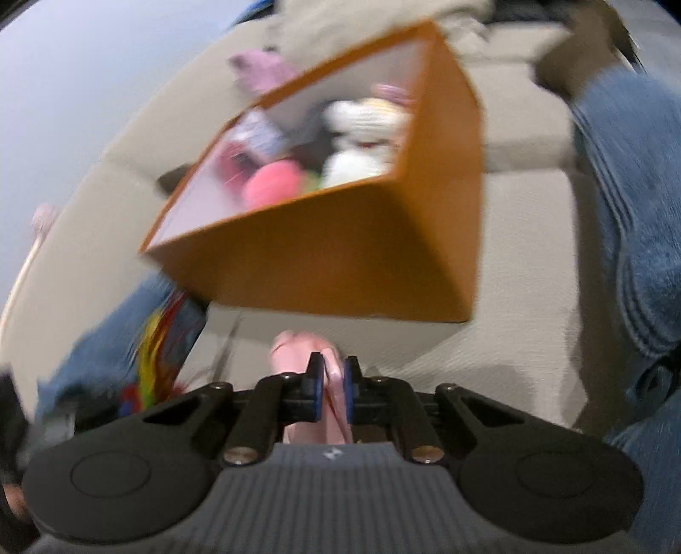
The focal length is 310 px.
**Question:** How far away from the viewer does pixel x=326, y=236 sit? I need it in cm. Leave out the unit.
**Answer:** 15.7

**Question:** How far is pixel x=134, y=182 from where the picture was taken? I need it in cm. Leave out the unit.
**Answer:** 45.1

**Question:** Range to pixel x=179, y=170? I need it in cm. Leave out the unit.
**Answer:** 45.3

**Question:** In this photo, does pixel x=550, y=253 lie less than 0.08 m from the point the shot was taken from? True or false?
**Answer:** false

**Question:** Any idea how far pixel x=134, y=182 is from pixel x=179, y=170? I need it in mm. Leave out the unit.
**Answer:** 93

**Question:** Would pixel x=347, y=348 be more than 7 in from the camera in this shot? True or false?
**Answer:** true

